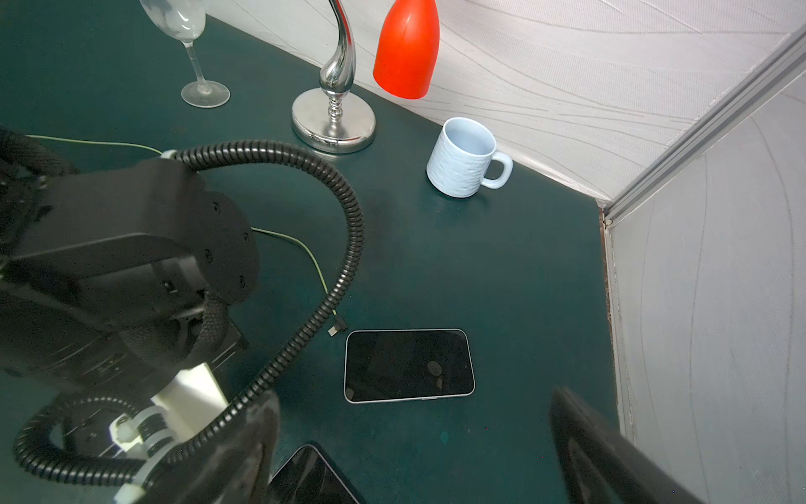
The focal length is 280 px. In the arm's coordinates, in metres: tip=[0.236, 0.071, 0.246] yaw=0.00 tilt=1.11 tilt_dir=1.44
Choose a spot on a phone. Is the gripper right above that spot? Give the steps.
Phone: pixel (407, 364)
Where the gripper would land: (352, 445)
Gap right in the image ≈ 0.054 m
Gap up in the image ≈ 0.075 m
Image right, in the arm's axes = (cos(yaw), sin(yaw)) = (cos(0.00), sin(0.00)) = (1.000, 0.000)
Image up, in the arm's axes = (-sin(yaw), cos(yaw)) = (0.000, 1.000)
Move = gap right * image right + gap up * image up = 0.054 * (1.000, 0.000) + 0.075 * (0.000, 1.000) = (0.054, 0.075) m
Goal = tip + move = (0.236, 0.071) + (0.054, 0.075) = (0.290, 0.146) m
Distance to move = sqrt(0.054^2 + 0.075^2) = 0.092 m
Lined up (within 0.02 m)? 0.092 >= 0.02, so no
